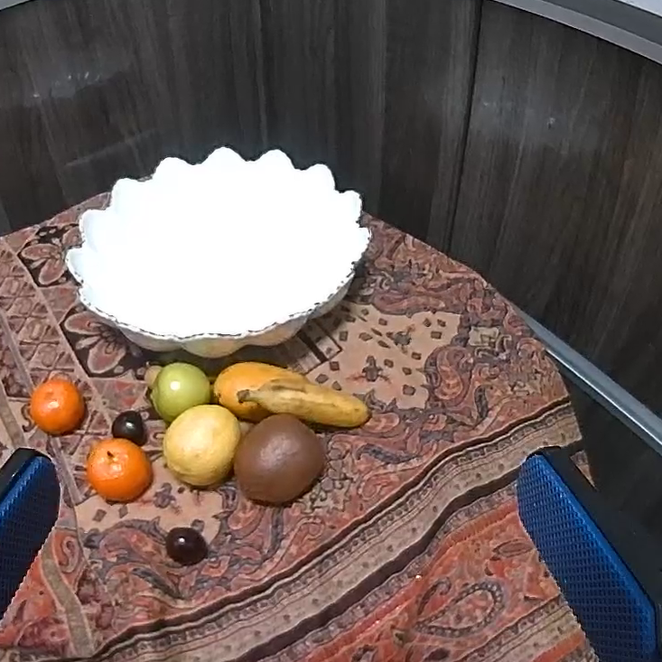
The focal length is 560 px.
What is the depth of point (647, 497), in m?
0.49
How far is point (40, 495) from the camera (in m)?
0.10
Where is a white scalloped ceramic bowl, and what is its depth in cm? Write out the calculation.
Position in the image: (211, 259)
Edge pixels: (79, 282), (359, 221)
Apparent size = √((359 − 79)² + (282 − 221)²) = 287 px
Actual size ≈ 26.9 cm
Depth = focal length × actual size / apparent size = 560 × 26.9 / 287 = 52.5 cm
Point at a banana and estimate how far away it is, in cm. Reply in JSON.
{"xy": [312, 402], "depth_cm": 39.9}
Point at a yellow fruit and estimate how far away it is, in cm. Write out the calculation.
Position in the image: (200, 442)
Edge pixels: (164, 434), (234, 454)
Apparent size = √((234 − 164)² + (454 − 434)²) = 73 px
Actual size ≈ 5.1 cm
Depth = focal length × actual size / apparent size = 560 × 5.1 / 73 = 39.1 cm
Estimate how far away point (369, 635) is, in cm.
31.1
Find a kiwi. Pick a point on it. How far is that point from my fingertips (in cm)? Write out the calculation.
Where the fingertips would meet: pixel (290, 441), depth ≈ 12.9 cm
Kiwi: pixel (281, 455), depth ≈ 36.4 cm
Forward = object depth − fingertip depth = 36.4 − 12.9 = 23.5 cm
Right of the fingertips ≈ -0.4 cm
Down from the fingertips ≈ 7.6 cm
Straight-line distance = √(forward² + right² + down²) = √(23.5² + (-0.4)² + 7.6²) = 24.7 cm
